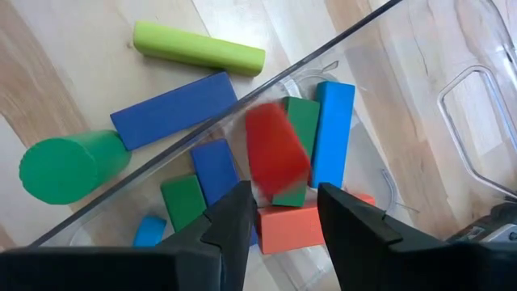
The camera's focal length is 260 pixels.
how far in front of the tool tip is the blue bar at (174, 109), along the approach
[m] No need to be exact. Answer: about 0.06 m
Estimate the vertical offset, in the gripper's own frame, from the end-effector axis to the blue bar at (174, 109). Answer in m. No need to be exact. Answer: up: 0.02 m
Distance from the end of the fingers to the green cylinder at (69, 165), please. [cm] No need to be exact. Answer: about 10 cm
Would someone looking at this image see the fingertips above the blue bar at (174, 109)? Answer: no
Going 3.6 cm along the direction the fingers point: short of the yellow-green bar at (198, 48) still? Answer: yes
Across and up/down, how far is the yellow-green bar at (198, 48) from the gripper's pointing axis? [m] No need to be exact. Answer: left: 0.05 m and up: 0.06 m
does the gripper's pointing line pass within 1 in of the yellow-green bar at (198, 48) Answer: no
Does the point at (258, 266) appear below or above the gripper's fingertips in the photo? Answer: below
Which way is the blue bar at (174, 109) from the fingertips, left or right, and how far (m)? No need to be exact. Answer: left: 0.07 m
